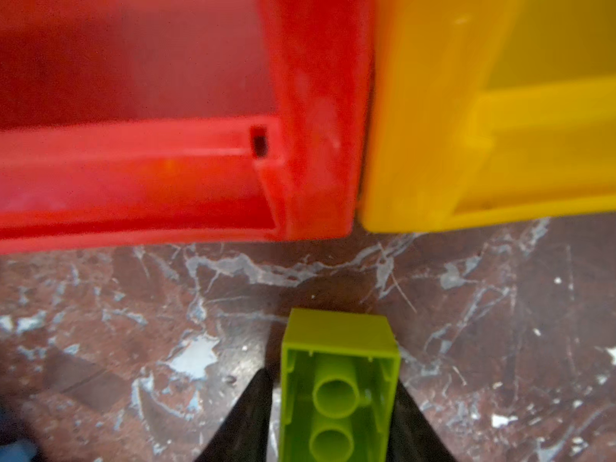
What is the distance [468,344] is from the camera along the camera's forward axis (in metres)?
0.09

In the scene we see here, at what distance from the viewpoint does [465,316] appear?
89mm

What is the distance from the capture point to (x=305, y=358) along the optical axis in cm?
8.1

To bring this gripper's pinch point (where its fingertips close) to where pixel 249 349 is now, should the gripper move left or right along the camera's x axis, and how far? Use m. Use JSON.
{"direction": "left", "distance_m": 0.026}

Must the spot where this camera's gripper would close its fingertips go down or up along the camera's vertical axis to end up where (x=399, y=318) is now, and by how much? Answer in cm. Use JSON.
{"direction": "up", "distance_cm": 2.2}

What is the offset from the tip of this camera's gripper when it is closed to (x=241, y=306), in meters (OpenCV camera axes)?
(-0.028, -0.026, 0.001)

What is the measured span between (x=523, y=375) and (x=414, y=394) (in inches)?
1.59

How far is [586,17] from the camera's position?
0.07 m

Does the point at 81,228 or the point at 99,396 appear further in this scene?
the point at 99,396

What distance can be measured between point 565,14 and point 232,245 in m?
0.12

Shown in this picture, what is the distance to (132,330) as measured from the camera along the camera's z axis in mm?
100

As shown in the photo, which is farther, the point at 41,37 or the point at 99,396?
the point at 99,396

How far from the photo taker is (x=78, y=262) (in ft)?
0.32

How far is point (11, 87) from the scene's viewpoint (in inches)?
3.24

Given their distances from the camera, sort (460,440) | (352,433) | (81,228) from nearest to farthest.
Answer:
(81,228), (352,433), (460,440)

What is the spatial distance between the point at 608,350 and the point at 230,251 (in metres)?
0.14

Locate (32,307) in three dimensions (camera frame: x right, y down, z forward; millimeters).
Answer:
(-101, 26, 101)

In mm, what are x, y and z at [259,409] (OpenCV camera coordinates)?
(-14, 48, 75)

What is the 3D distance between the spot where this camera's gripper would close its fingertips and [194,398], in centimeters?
5.0

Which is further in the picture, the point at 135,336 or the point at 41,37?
the point at 135,336

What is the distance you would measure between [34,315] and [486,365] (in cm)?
16.8

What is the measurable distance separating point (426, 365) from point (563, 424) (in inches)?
2.32

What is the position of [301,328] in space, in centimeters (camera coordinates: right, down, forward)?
(-0.2, 2.8, 7.9)

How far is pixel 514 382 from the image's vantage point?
9.3cm

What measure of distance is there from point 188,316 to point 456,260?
3.78 inches

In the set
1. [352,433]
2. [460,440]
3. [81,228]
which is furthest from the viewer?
[460,440]

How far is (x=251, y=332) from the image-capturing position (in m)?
0.10
